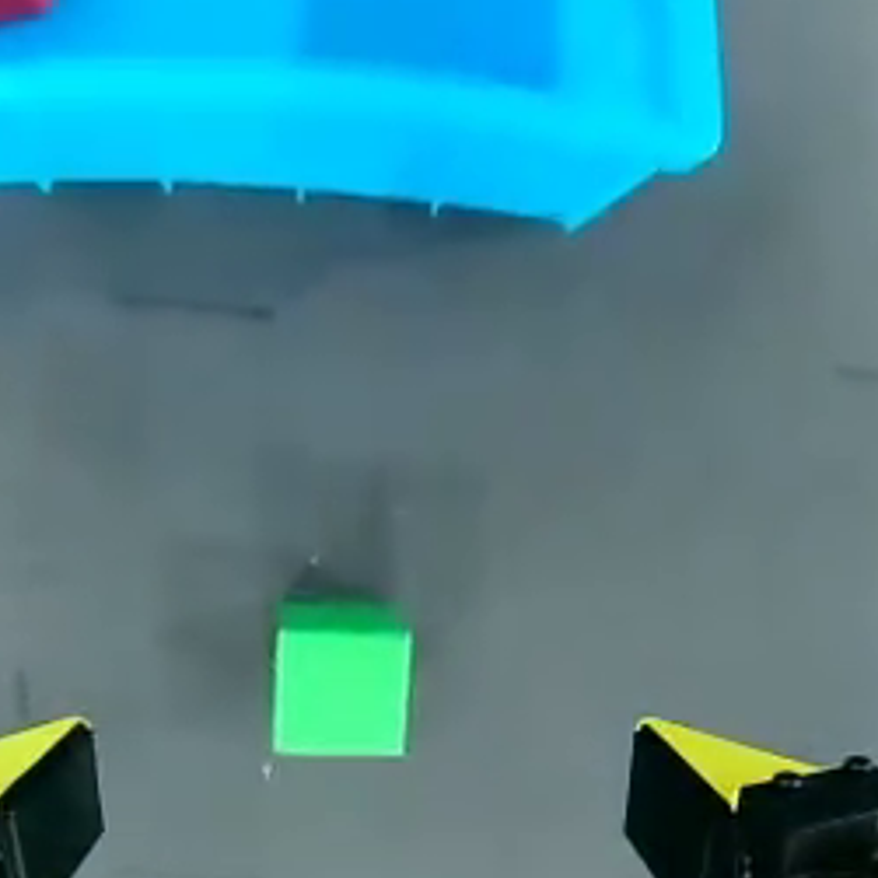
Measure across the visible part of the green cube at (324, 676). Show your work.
Physical size: about 2.9 cm
Opposite edges: (274, 676), (411, 676)
Size in the image = 411 - 274 = 137 px
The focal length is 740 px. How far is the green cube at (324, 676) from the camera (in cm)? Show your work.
Distance = focal length * physical size / size in the image = 740 * 2.9 / 137 = 15.7 cm
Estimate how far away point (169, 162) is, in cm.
15.3
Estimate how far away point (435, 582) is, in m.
0.185
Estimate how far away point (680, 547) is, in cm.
19.3
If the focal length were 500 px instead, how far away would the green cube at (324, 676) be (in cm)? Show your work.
Distance = focal length * physical size / size in the image = 500 * 2.9 / 137 = 10.6 cm
